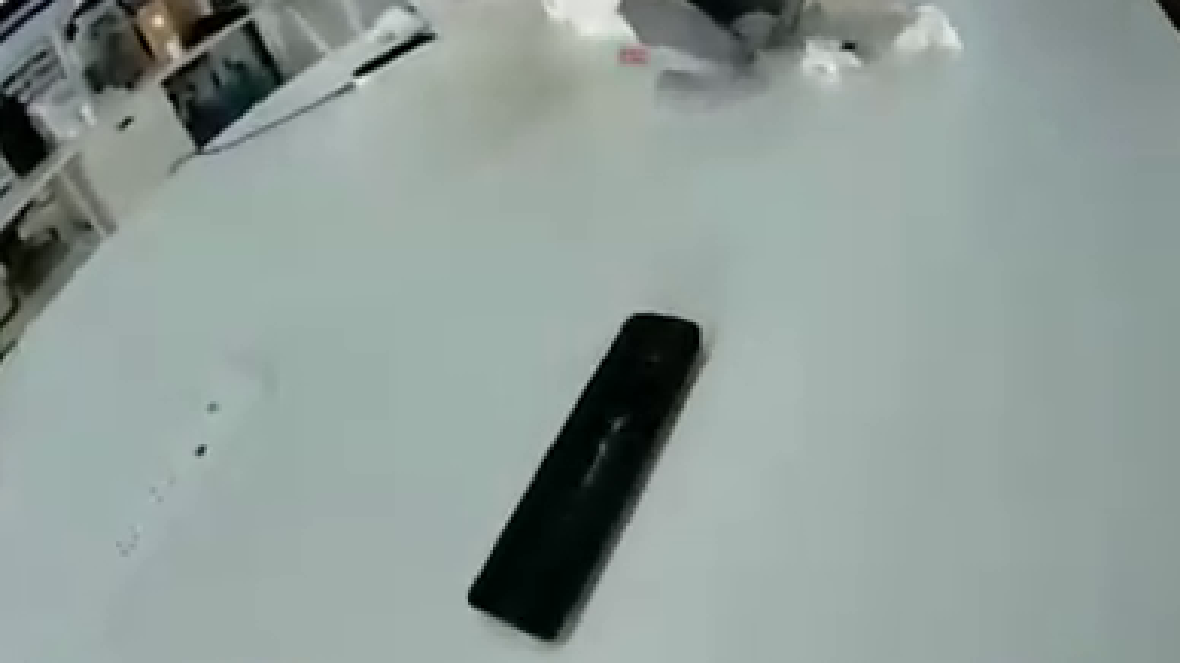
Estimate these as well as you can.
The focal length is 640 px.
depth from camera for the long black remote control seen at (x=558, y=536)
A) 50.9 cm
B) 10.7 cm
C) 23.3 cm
C
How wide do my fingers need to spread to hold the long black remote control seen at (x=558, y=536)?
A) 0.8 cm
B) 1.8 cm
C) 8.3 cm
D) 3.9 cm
D
